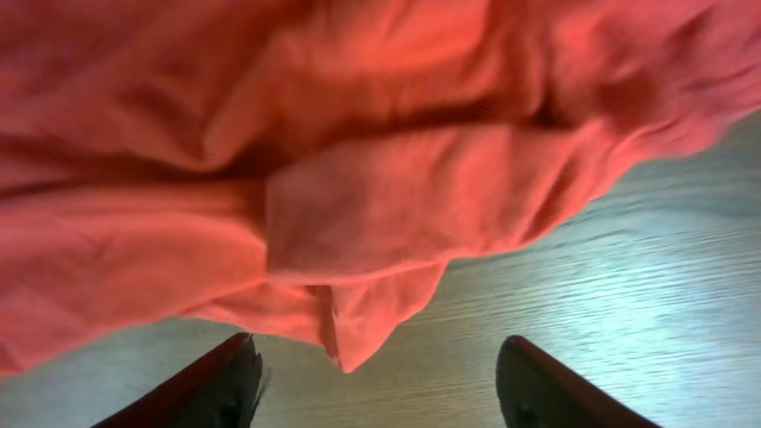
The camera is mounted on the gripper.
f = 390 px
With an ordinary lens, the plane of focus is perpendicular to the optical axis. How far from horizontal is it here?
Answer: 16 deg.
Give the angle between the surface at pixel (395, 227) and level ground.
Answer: 16 deg.
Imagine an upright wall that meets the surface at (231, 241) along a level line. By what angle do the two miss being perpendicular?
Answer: 8 deg.
